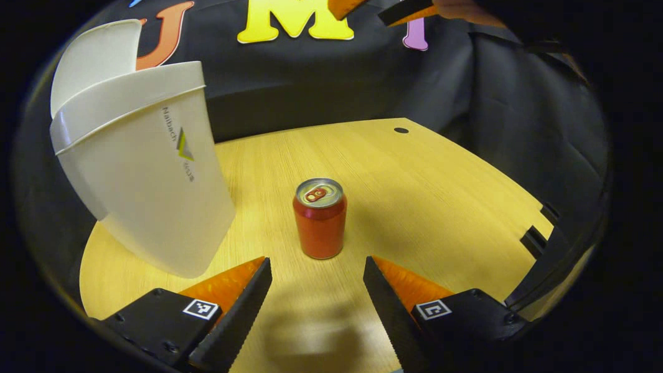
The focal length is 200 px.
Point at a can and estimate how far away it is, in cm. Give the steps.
Location: (320, 199)
Endpoints: (296, 218), (345, 218)
Apparent size = 345 - 296 = 49 px
Real size ~ 5.3 cm
Depth = focal length * real size / apparent size = 200 * 5.3 / 49 = 21.6 cm
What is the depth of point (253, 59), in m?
0.41
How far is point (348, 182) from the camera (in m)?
0.41
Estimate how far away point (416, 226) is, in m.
0.30
